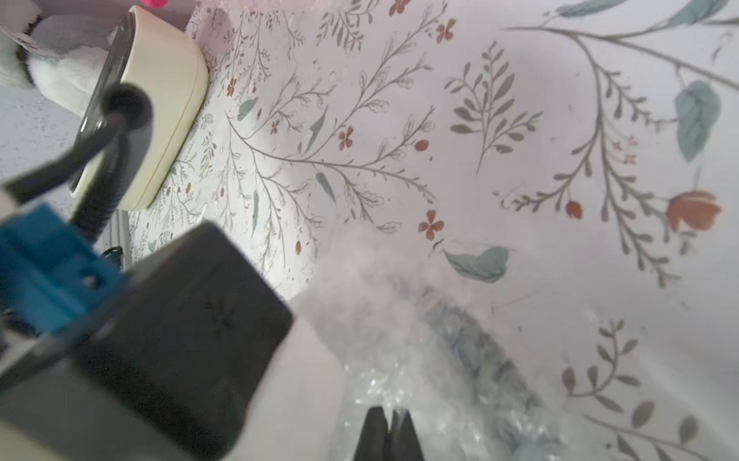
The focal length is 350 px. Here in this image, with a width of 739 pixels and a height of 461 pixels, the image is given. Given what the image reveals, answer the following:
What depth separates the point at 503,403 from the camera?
0.389 ft

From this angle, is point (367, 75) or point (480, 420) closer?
point (480, 420)

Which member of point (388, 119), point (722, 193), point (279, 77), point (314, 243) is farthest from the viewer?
point (279, 77)

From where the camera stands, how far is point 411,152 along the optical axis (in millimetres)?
172

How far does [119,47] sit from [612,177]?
17.81 inches

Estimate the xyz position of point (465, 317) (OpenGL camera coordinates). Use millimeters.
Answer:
(38, -32, -135)

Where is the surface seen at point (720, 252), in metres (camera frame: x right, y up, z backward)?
(0.096, -0.006, -0.089)

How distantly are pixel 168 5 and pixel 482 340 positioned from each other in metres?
0.552

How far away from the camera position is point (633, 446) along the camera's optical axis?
93mm

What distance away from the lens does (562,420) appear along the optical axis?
0.347 feet

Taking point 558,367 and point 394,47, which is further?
point 394,47

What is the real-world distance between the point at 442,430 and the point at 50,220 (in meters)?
0.132

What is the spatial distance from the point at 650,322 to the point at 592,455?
4.1 cm

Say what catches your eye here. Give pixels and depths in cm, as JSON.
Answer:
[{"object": "flat-lying plate", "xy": [478, 345], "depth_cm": 12.9}]

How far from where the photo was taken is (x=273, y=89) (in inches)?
11.21

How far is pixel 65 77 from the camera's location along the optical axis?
436mm

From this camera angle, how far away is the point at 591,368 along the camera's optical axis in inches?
4.07

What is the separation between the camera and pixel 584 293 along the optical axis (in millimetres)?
109
